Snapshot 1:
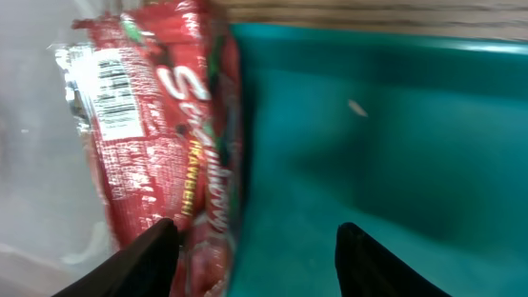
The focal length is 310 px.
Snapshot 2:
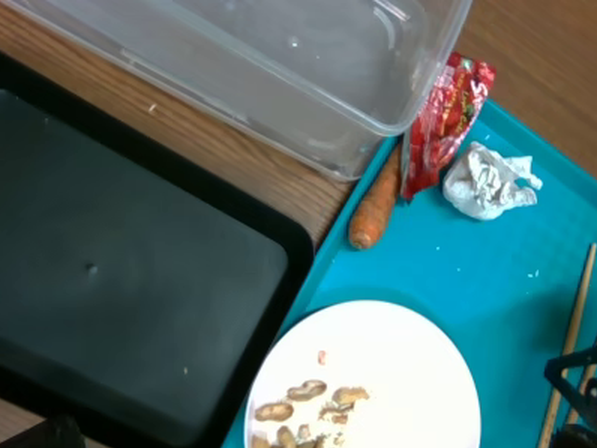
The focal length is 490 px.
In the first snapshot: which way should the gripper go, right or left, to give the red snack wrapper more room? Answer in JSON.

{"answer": "right"}

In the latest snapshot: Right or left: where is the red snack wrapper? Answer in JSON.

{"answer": "right"}

